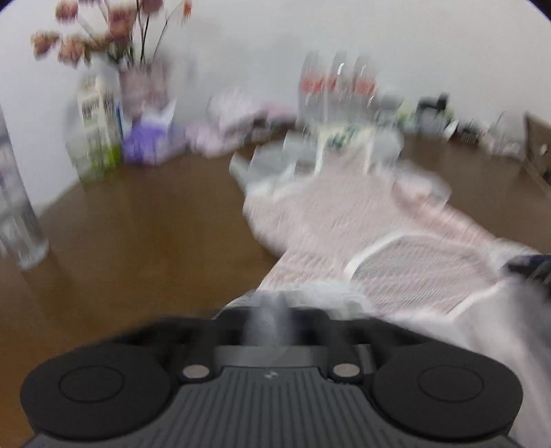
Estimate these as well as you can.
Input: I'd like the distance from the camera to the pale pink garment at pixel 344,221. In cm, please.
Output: Depth: 28.5cm.
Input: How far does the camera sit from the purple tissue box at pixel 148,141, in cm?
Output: Around 48.5cm.
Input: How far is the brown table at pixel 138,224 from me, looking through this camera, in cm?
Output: 31.4cm, roughly.
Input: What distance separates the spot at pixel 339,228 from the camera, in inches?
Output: 10.8in or so.
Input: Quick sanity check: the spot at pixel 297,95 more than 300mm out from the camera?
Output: Yes.
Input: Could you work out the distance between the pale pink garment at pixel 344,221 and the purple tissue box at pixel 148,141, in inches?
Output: My estimate is 17.4in.
